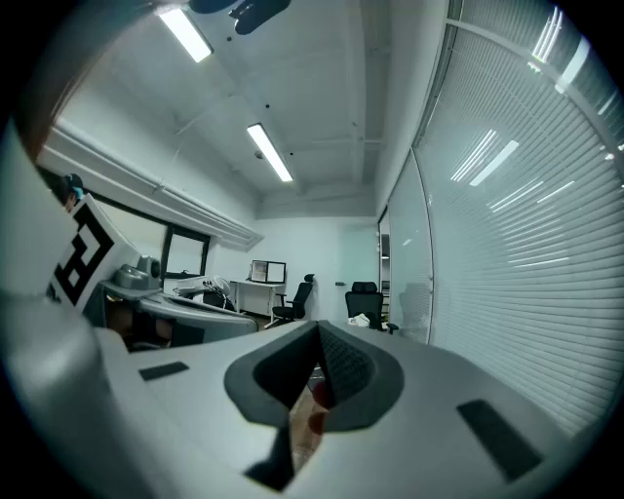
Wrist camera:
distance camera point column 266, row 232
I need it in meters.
3.77 m
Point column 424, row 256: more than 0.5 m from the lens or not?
yes
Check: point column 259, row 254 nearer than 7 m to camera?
yes
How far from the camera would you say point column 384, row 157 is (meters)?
2.18 m
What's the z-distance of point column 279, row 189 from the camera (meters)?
3.87 m
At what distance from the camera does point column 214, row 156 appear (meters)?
2.45 m
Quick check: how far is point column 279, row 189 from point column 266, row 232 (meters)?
1.26 m
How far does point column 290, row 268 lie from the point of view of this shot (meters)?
3.37 m
